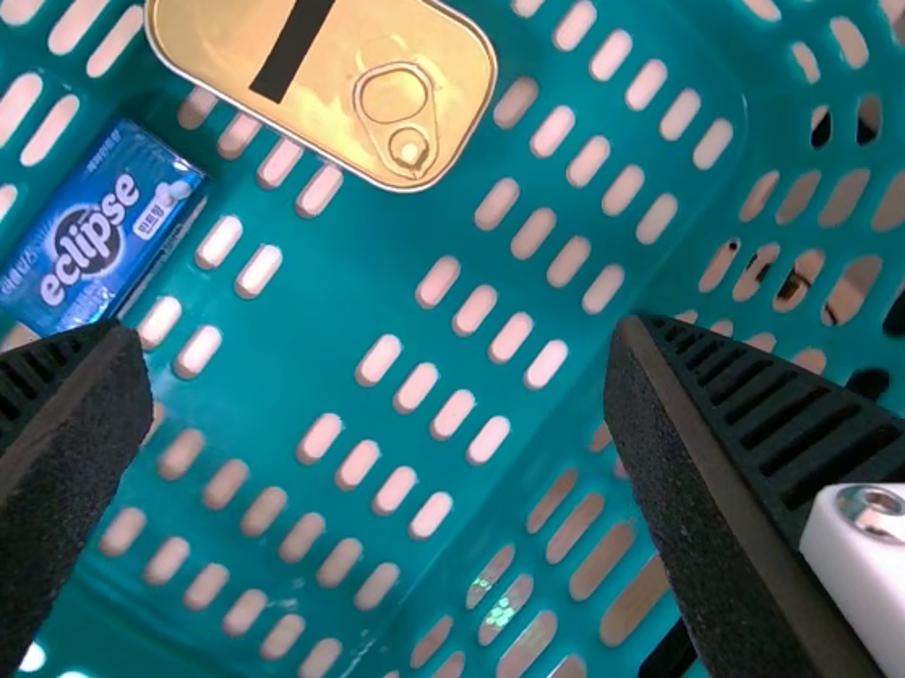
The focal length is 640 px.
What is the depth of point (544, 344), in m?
0.248
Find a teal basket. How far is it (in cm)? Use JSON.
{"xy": [377, 484], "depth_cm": 24.5}
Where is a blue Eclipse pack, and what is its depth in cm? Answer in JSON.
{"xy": [124, 203], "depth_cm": 20.8}
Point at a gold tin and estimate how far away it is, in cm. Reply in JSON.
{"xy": [265, 12], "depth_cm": 18.4}
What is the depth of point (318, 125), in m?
0.187
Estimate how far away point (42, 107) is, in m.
0.181
